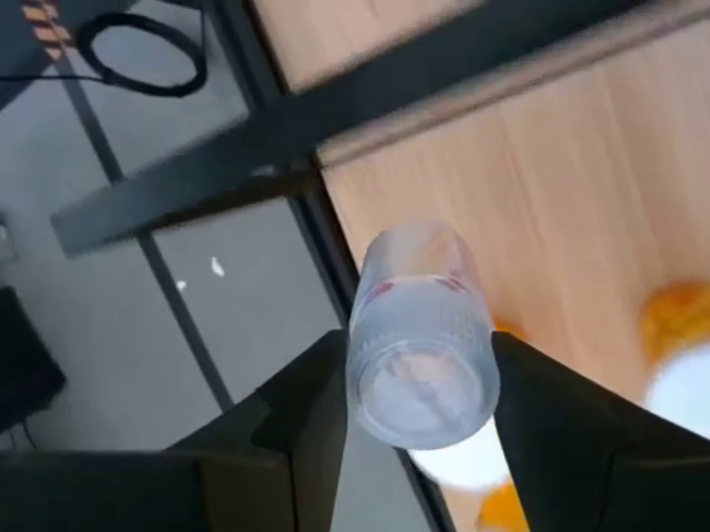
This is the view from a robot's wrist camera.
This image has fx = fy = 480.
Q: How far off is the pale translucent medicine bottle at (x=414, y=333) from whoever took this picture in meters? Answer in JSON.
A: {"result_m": 0.090}
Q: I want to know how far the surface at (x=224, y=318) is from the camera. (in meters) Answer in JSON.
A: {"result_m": 1.491}
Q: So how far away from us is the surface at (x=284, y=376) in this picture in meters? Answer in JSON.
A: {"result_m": 0.080}
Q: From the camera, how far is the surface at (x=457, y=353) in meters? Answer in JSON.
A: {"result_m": 0.088}
